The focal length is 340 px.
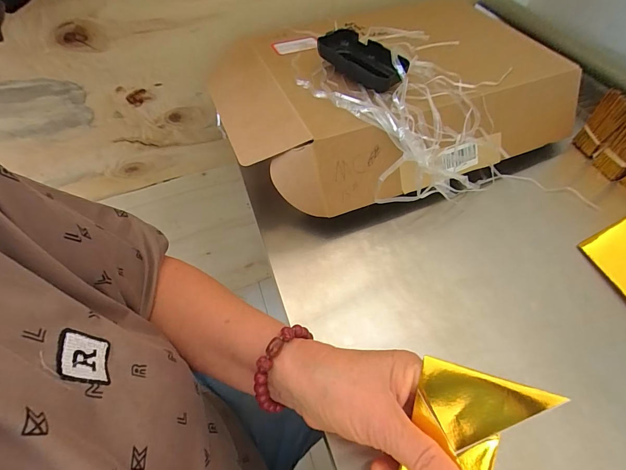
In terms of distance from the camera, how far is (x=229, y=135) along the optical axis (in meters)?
0.393

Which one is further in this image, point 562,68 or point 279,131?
point 562,68

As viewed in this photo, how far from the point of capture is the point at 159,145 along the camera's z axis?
608 millimetres

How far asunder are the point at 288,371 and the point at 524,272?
27.1 cm

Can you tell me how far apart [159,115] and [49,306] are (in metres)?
0.468

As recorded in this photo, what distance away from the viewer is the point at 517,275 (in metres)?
0.347

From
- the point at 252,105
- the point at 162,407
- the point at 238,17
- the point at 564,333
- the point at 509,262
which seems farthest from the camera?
the point at 238,17

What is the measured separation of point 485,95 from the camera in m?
0.381

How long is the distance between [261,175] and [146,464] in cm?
27.0

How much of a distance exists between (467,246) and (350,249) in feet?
0.422

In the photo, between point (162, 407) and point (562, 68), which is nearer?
point (162, 407)

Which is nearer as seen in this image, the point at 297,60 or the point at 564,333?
the point at 564,333

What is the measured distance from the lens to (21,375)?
5.75 inches

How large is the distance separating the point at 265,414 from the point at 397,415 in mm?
262

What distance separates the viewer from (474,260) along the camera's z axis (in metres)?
0.359

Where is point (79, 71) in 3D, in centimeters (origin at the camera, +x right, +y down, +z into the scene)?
(-32.1, -22.5, 46.2)

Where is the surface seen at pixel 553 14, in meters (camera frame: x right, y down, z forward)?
(0.432, -0.394, 0.603)

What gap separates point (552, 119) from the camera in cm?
42.7

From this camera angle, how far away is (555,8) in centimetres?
59.8

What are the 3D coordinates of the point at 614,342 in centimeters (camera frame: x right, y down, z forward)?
(27.3, 9.7, 30.4)

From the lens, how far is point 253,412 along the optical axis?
0.414m

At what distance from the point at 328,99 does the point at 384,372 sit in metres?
0.276

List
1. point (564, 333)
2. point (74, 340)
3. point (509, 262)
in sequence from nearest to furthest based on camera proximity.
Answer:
1. point (74, 340)
2. point (564, 333)
3. point (509, 262)
